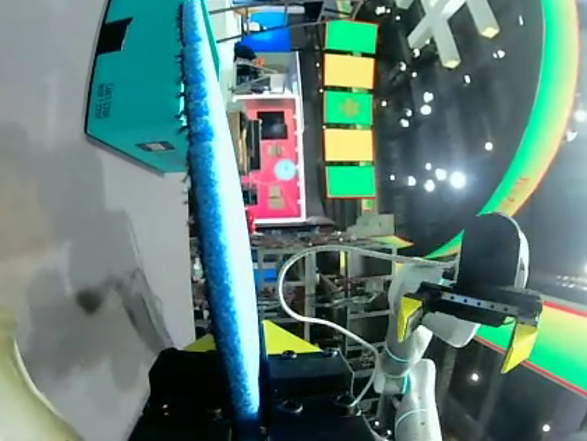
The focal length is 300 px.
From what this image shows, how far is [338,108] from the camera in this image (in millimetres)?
6699

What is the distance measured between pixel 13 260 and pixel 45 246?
0.056 metres

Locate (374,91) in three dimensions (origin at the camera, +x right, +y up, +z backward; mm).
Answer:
(2129, 3269, -6868)

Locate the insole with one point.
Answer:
(215, 203)

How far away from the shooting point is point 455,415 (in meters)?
4.033

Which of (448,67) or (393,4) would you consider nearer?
(448,67)

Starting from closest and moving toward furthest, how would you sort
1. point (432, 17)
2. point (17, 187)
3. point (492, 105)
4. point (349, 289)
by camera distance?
point (17, 187)
point (349, 289)
point (492, 105)
point (432, 17)

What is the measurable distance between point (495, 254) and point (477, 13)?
222.41 inches

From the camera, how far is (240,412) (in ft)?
0.197

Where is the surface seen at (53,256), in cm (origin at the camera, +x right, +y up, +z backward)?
(-26.3, -4.1, -24.5)

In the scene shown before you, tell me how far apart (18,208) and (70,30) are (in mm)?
232

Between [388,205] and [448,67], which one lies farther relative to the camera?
[388,205]

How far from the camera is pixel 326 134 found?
21.989 feet

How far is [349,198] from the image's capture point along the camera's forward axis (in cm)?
691.5

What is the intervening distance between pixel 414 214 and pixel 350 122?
2638 mm

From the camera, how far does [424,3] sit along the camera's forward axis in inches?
171.78

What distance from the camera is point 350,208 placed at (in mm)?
6884

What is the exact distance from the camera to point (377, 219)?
21.708 feet
